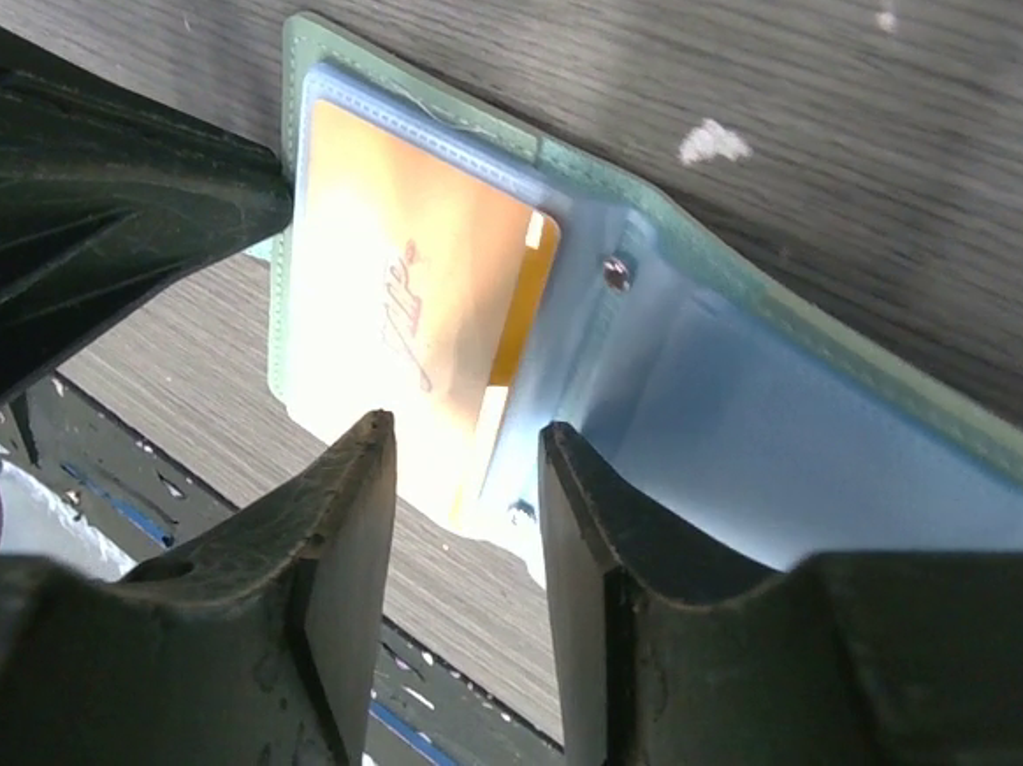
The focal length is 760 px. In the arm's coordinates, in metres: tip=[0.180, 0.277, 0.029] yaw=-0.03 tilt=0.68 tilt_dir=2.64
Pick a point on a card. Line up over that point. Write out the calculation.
Card: at (422, 264)
Where the gripper would land: (484, 415)
Offset right in the image ≈ -0.015 m
Offset up in the image ≈ 0.031 m
Image right, in the arm's axes = (cos(yaw), sin(yaw)) = (cos(-0.03), sin(-0.03)) = (1.000, -0.030)
Image up, in the arm's axes = (-sin(yaw), cos(yaw)) = (0.030, 1.000)
Move = offset right * image right + offset up * image up = -0.015 * (1.000, -0.030) + 0.031 * (0.030, 1.000) = (-0.014, 0.031) m
Goal = tip + move = (0.180, 0.277) + (-0.014, 0.031) = (0.166, 0.308) m
Length of the move = sqrt((-0.014)^2 + 0.031^2) = 0.034 m
Lined up already (within 0.02 m)? 0.034 >= 0.02, so no
